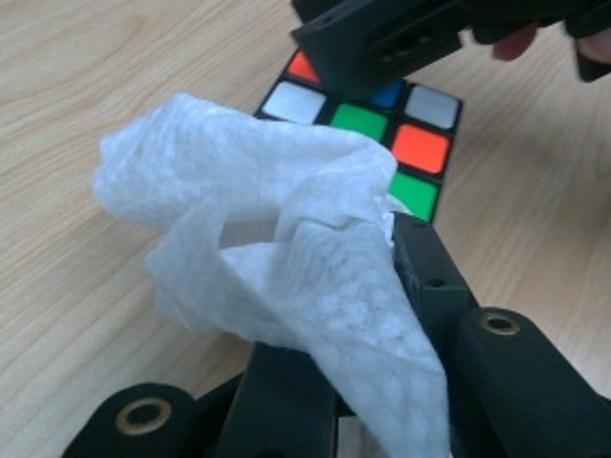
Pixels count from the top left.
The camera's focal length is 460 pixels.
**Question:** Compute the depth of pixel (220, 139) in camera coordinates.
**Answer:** About 89 millimeters.

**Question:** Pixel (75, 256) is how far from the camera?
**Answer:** Around 160 millimeters.

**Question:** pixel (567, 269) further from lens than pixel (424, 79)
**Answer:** no

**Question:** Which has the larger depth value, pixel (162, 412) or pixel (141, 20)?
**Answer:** Pixel (141, 20) is the farther one.

